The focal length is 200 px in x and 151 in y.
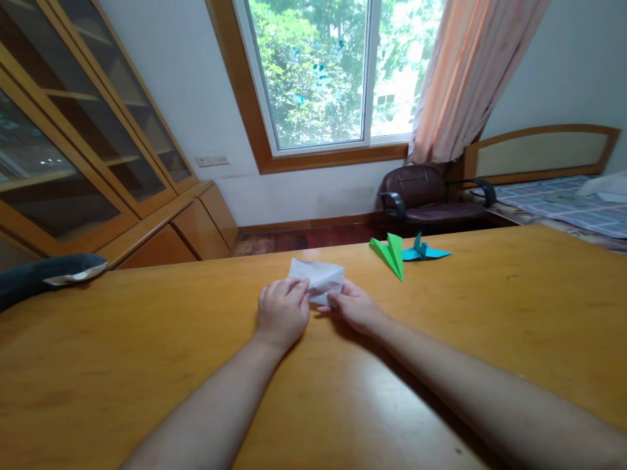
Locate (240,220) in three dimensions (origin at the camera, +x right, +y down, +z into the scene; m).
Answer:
(-0.723, -0.186, 1.969)

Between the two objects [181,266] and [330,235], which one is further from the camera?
[330,235]

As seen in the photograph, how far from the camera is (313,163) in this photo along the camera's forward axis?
1612mm

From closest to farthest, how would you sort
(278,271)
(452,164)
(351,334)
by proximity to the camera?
(351,334) < (278,271) < (452,164)

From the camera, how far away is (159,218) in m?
0.98

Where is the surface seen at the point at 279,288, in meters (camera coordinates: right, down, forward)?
(-0.059, 0.120, 0.346)

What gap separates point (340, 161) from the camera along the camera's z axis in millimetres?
1652

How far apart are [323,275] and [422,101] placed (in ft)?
5.75

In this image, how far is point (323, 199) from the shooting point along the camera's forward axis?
73.03 inches

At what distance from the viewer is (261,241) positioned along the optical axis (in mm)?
1916

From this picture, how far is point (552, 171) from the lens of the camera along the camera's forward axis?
1.69 metres

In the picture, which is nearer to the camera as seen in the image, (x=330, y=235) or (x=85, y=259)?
(x=85, y=259)

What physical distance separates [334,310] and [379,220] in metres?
1.63

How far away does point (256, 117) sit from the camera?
52.84 inches

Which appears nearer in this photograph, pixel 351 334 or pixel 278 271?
pixel 351 334

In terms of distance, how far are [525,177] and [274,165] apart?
6.488 feet

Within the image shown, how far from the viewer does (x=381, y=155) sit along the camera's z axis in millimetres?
1692

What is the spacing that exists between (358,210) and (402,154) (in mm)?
687

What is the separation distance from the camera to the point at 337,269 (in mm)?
371

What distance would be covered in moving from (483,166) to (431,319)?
1948 mm

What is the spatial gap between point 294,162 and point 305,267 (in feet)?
4.79

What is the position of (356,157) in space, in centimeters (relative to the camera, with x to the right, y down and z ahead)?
(34.0, -82.8, 165.2)

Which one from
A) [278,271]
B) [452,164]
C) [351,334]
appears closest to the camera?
[351,334]
